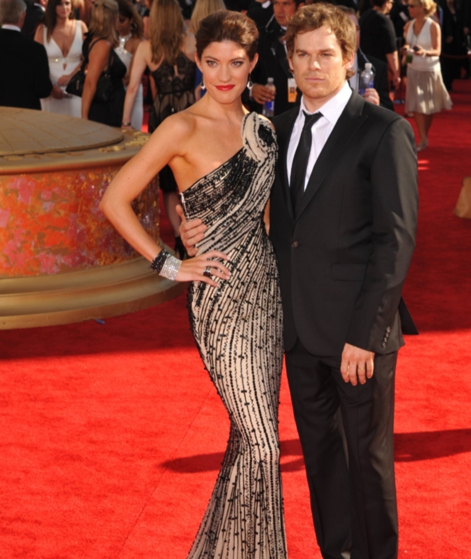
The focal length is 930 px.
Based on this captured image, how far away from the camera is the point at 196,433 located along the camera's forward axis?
147 inches

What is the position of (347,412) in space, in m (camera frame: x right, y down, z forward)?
(0.30, 0.36, 2.48)

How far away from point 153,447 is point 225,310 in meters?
1.29

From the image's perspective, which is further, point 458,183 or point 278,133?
point 458,183

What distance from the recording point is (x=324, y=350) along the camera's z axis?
8.05ft

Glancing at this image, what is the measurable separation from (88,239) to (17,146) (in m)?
0.65

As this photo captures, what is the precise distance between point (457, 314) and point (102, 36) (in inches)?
128

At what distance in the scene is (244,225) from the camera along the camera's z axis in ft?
8.20

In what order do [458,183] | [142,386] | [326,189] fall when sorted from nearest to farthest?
[326,189] < [142,386] < [458,183]

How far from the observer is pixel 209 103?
258 centimetres

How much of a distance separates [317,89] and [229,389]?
825mm

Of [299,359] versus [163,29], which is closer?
[299,359]

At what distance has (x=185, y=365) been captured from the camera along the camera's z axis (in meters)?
4.52

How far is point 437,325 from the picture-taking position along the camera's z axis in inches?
201

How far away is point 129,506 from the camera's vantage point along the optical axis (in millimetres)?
3170

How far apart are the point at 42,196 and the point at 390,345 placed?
3103 millimetres

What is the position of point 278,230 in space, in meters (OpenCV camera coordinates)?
(0.12, -0.13, 2.53)

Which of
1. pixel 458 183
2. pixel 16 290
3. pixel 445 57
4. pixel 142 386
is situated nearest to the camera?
pixel 142 386

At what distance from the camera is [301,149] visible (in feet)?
7.98

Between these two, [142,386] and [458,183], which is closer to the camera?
[142,386]

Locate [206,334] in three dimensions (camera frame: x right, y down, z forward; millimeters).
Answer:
(-78, 151, 2543)

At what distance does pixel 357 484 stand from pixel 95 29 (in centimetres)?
494

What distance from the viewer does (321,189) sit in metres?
2.36
